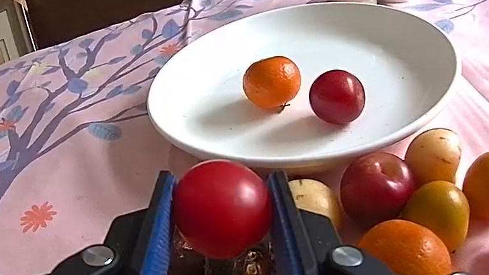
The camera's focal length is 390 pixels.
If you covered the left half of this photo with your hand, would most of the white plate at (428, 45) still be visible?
yes

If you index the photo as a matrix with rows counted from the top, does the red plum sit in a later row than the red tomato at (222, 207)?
no

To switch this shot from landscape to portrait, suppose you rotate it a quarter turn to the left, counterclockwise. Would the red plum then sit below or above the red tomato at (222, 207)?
above

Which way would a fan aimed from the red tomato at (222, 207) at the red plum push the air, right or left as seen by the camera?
right

